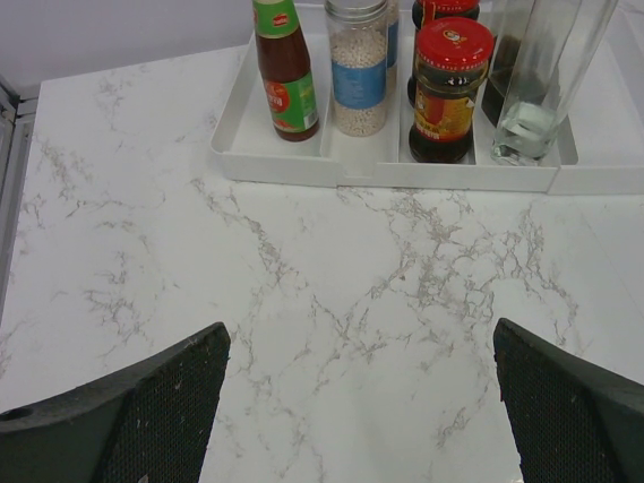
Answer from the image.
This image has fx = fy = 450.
1. Is my end effector aligned on the sauce bottle at column 283, row 57 inside 4 centimeters? (Y/N)
N.
2. how far sideways is the red lid at column 454, row 44 from the tool tip
Answer in centimetres.
7.9 centimeters to the right.
3. How far must you still advance to be level with the red lid at column 454, row 44, in centimetres?
About 30.8 centimeters.
4. What advance is still needed to bring the fingertips level with the sauce bottle at column 283, row 57, in centimetres?
About 34.7 centimeters.
